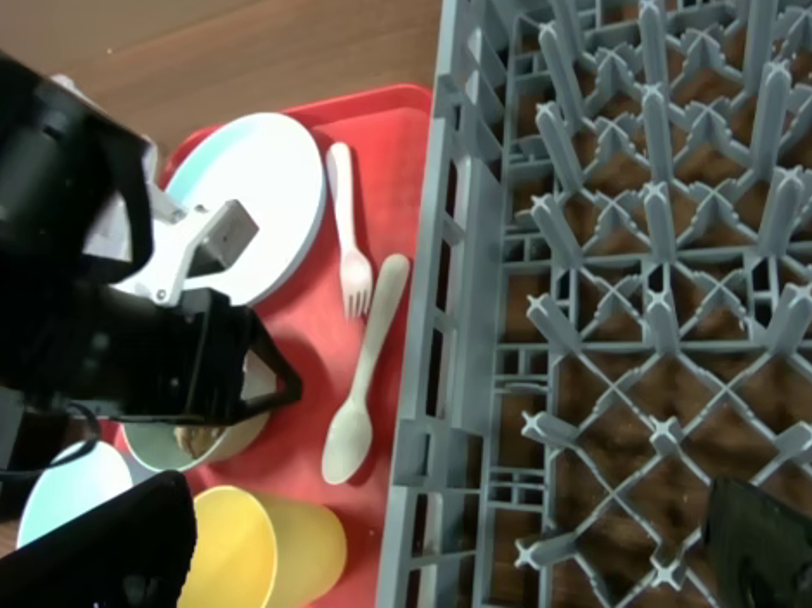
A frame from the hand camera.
In the direction the gripper is pointing, how far off is the fork in mm? -> 305 mm
State the distance between the gripper fingertips and the yellow cup. I need it in mm. -> 231 mm
I need to line up with the fork. How far sideways in mm? -> left by 69 mm
